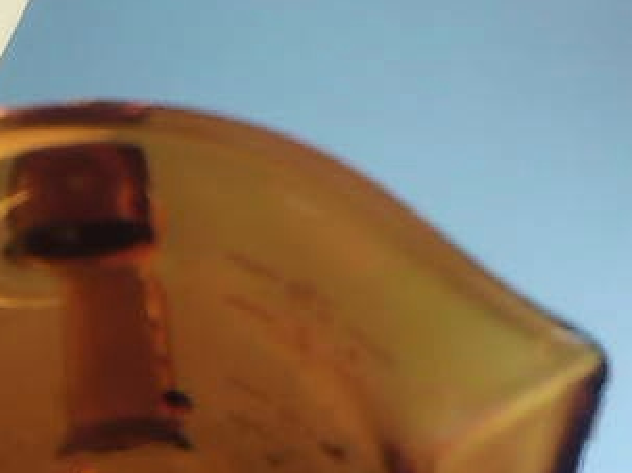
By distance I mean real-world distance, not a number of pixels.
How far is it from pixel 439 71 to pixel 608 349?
0.68m

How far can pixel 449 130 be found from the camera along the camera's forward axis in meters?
2.00

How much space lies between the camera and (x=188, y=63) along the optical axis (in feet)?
6.80

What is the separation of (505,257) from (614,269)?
7.77 inches

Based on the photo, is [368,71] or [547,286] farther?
[368,71]

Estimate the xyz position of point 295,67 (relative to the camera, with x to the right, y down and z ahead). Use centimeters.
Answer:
(-4.4, -37.2, 207.3)

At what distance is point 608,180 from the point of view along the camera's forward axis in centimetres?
195.7

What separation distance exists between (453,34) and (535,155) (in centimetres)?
35.3

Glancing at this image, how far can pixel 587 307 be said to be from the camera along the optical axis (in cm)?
181.5

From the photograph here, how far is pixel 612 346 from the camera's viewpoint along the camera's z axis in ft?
5.83

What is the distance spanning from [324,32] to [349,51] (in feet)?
0.26

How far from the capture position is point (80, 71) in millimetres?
2051

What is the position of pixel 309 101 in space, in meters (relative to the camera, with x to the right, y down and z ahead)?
(-0.012, -0.291, 2.028)

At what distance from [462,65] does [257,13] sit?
1.565ft

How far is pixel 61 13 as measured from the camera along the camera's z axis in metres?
2.14

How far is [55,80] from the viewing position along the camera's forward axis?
2040 millimetres

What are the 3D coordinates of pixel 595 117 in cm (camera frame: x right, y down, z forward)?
(58.1, -25.1, 203.4)

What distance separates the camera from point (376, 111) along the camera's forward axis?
6.631 ft

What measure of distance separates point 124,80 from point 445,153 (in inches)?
28.01
